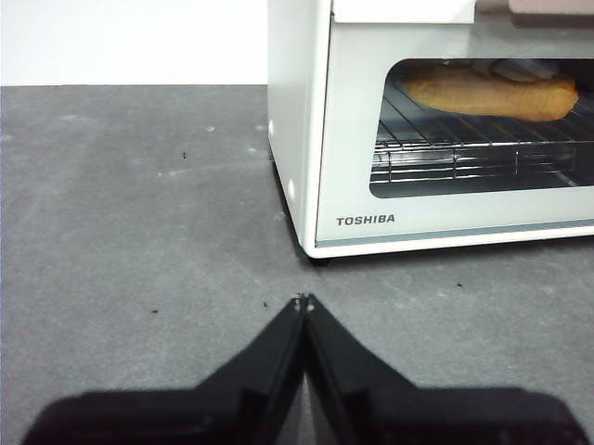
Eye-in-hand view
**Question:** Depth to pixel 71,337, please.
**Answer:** 9.9 inches

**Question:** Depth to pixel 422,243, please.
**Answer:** 11.6 inches

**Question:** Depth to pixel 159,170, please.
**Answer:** 16.8 inches

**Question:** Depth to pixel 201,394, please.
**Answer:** 2.2 inches

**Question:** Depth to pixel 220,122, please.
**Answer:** 21.1 inches

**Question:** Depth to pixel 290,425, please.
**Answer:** 3.9 inches

